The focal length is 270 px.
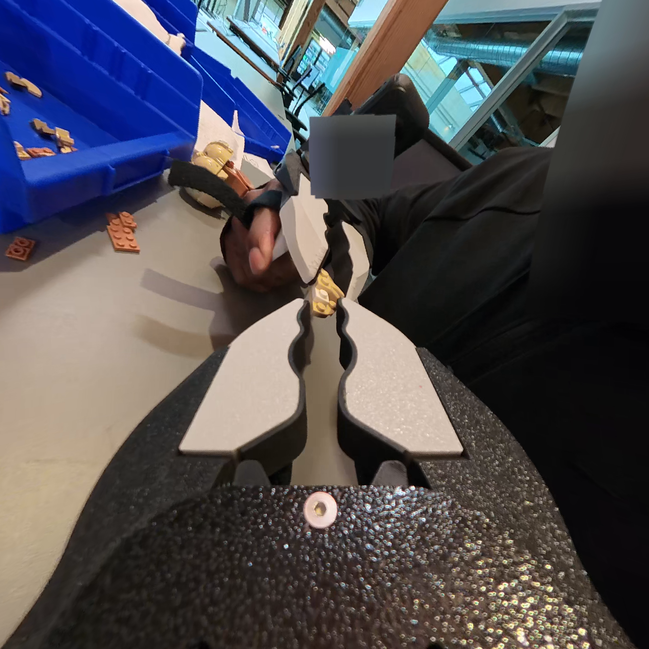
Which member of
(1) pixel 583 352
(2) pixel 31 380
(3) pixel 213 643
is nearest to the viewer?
(3) pixel 213 643

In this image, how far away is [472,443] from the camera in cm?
6.4

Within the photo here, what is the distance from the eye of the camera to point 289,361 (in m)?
0.088

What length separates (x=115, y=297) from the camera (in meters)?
0.182

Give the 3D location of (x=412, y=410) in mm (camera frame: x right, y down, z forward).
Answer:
(23, 23, 72)

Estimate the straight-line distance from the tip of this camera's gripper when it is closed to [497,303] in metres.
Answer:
0.190

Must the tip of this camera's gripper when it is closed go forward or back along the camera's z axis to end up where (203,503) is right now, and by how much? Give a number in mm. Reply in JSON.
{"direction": "back", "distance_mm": 93}

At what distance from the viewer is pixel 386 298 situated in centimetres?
37.0

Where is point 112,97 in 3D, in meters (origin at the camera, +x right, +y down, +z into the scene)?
(-0.207, -0.221, 0.266)

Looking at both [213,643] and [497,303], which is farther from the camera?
[497,303]

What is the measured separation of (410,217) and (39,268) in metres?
0.412

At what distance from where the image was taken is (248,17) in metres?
3.965

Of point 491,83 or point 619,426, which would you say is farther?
point 491,83

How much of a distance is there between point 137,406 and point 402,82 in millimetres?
262

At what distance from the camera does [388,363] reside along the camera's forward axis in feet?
0.287

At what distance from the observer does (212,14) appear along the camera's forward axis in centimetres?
405.9

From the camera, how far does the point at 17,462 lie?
11.2cm

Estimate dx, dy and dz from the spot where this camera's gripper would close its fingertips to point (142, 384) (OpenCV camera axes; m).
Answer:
(-0.105, 0.046, 0.016)

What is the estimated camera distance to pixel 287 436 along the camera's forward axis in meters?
0.069

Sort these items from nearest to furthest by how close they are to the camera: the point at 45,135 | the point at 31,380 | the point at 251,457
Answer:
the point at 251,457 → the point at 31,380 → the point at 45,135

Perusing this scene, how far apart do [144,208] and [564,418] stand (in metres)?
0.384

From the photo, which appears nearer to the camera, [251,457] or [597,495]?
[251,457]

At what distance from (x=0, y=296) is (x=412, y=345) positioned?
20.9 cm

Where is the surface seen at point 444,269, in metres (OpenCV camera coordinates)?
(0.136, -0.062, 0.309)

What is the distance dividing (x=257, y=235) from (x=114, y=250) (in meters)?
0.121

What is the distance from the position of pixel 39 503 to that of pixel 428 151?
958mm

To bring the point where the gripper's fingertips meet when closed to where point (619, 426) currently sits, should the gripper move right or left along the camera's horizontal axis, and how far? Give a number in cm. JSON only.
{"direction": "right", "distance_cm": 19.0}
